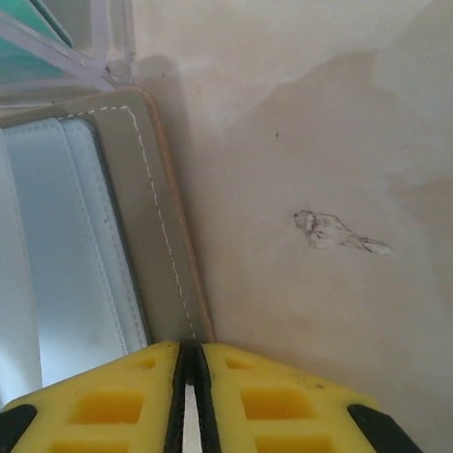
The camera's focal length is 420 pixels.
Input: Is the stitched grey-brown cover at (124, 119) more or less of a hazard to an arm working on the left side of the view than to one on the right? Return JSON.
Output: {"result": "more"}
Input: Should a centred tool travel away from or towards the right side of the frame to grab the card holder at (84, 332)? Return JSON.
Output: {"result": "away from"}
